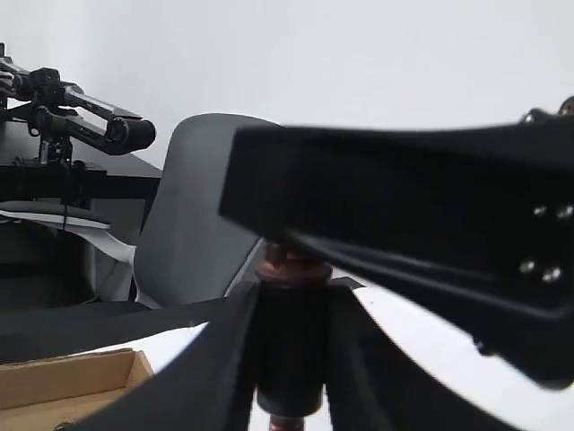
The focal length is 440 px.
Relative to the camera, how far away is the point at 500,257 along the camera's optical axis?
88 millimetres

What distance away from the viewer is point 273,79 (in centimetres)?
103.2

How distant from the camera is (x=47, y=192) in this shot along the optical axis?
3.828 ft

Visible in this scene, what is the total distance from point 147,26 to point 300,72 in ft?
2.466

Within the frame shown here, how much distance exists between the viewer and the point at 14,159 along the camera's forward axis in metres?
1.163

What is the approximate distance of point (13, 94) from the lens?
1.715 metres

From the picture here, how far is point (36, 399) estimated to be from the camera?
15.52 inches

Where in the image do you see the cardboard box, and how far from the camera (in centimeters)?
(54,382), 40.1 centimeters

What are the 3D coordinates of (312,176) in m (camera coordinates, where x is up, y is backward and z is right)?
(0.004, -0.089, 0.005)

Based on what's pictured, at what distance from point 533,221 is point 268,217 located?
52 millimetres

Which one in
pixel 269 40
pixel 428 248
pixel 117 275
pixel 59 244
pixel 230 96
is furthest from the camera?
pixel 59 244

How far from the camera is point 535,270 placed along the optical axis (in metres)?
0.087

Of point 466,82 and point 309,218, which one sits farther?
point 466,82

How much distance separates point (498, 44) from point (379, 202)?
0.700m

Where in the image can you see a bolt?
(289,265)

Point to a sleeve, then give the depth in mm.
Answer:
(289,341), 105 mm

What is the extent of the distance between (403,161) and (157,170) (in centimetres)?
144.0

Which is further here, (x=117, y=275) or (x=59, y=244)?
(x=59, y=244)

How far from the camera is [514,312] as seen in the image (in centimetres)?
7.9

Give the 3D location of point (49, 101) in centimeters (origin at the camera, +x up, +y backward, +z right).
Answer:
(25.1, -118.0, -62.8)
